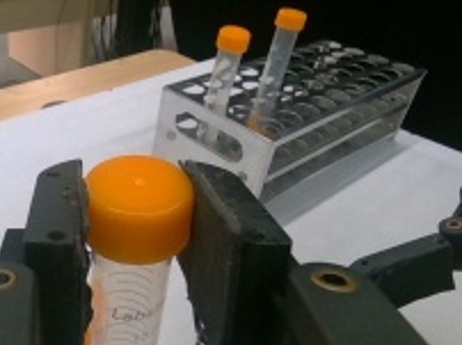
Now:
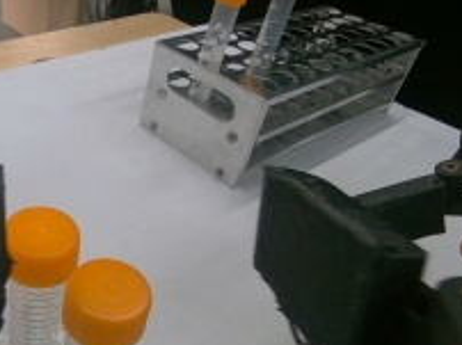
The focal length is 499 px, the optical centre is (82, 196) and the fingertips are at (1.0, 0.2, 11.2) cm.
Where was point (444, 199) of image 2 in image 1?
[451, 257]
